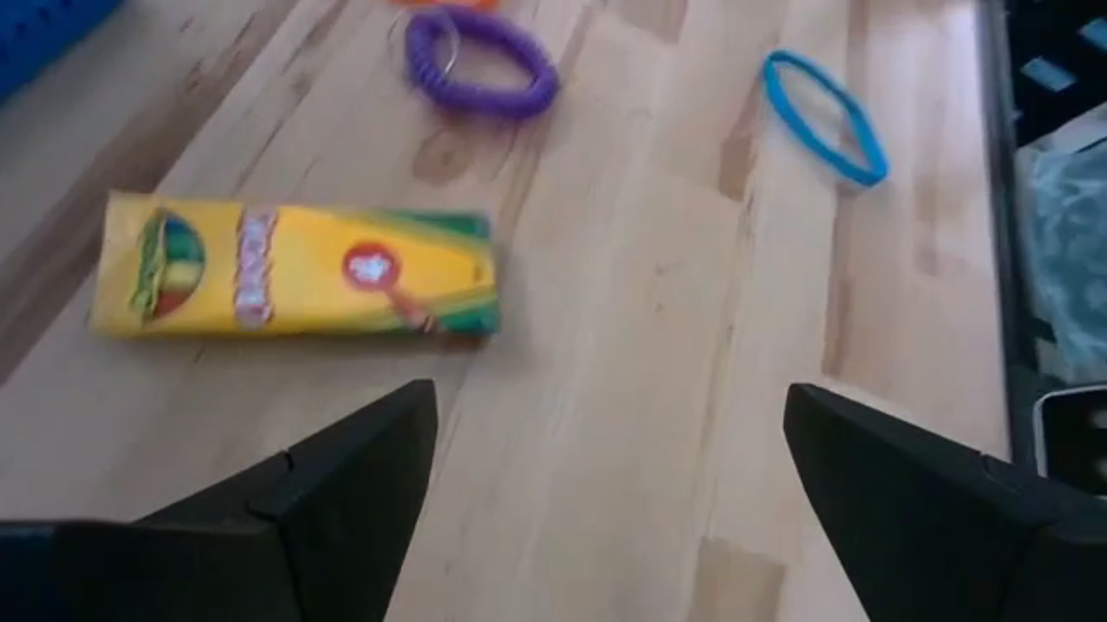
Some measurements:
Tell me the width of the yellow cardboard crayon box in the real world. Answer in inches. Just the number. 1.3
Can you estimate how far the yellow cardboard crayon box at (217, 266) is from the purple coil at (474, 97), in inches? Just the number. 3.8
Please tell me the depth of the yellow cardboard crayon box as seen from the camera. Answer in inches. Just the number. 5.3
